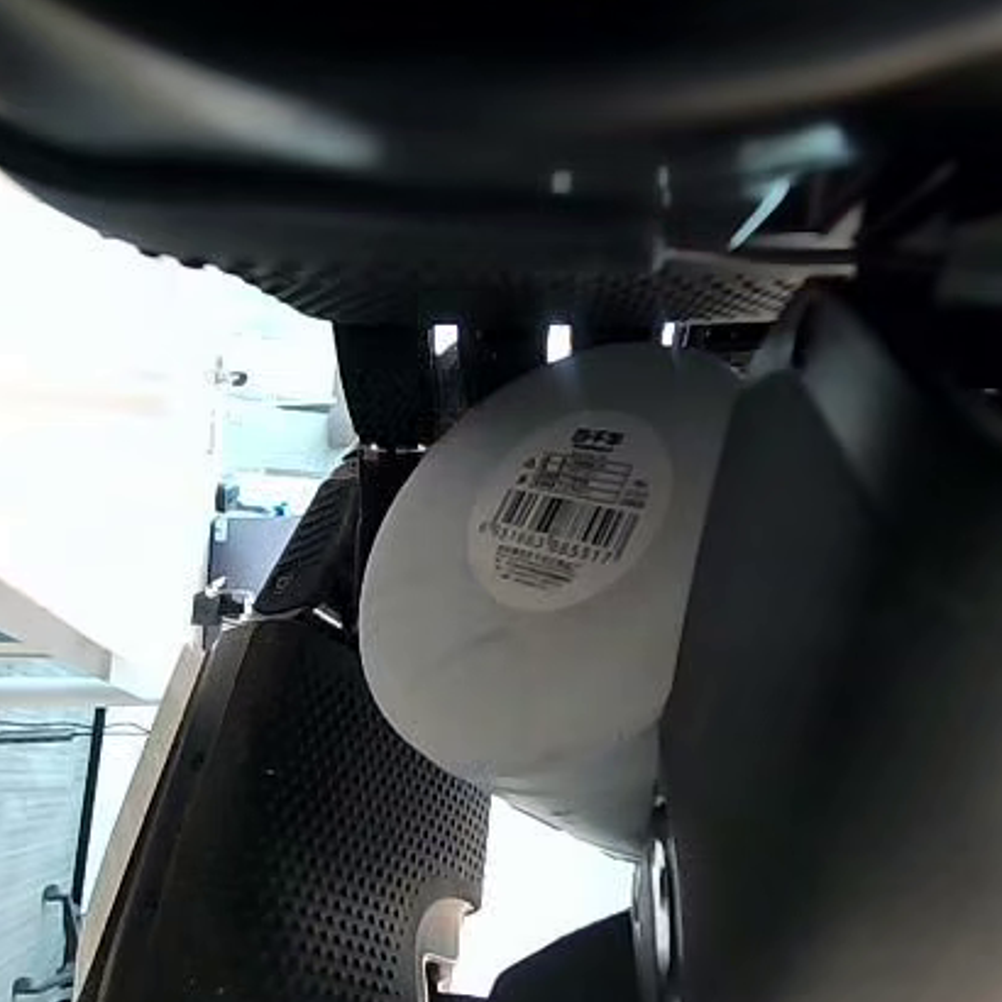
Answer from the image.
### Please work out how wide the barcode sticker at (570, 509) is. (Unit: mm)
27 millimeters, roughly.

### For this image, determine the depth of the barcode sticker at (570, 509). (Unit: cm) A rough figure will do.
The depth is 9 centimeters.

